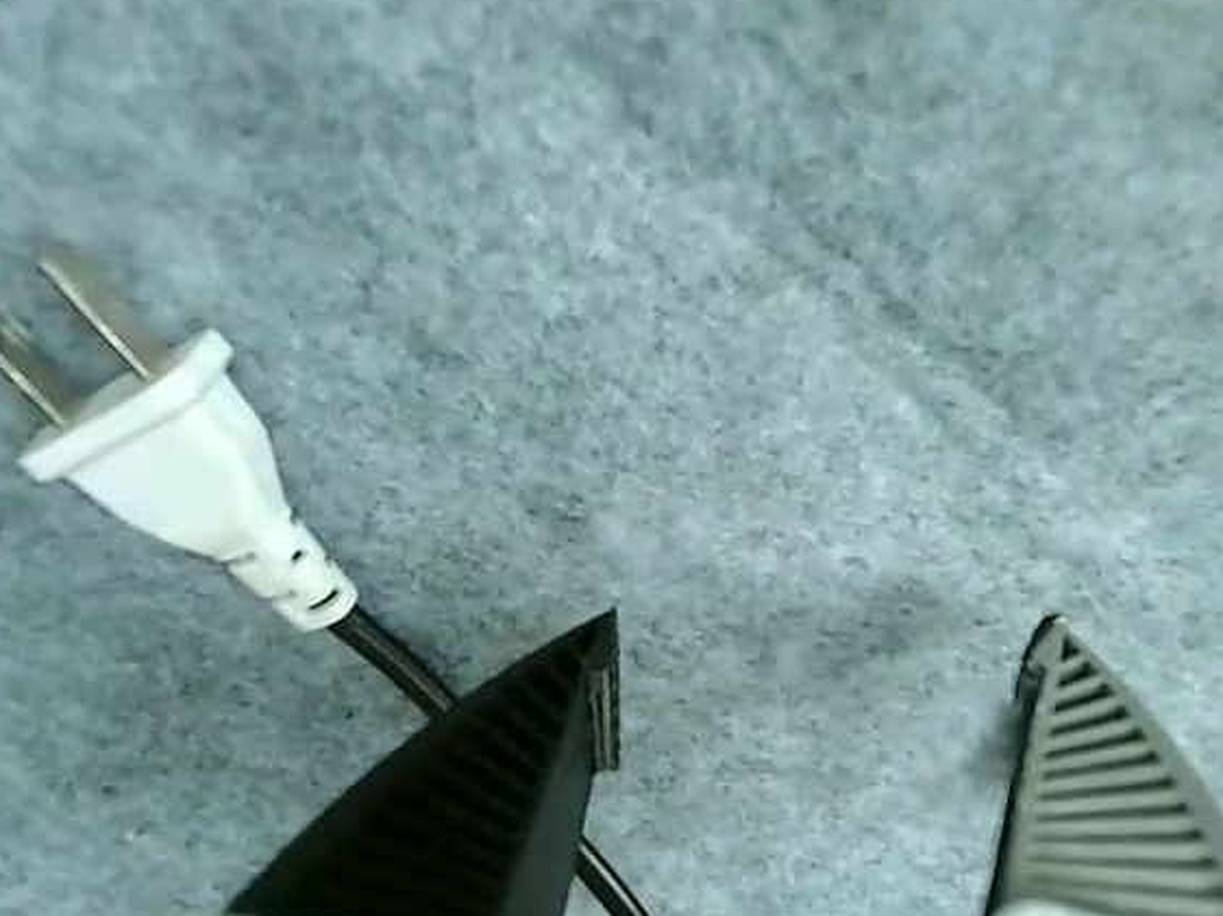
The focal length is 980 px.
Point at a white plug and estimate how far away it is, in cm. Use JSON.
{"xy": [166, 447], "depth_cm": 10.8}
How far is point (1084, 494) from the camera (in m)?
0.123
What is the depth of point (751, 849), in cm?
16.6
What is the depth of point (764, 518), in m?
0.126
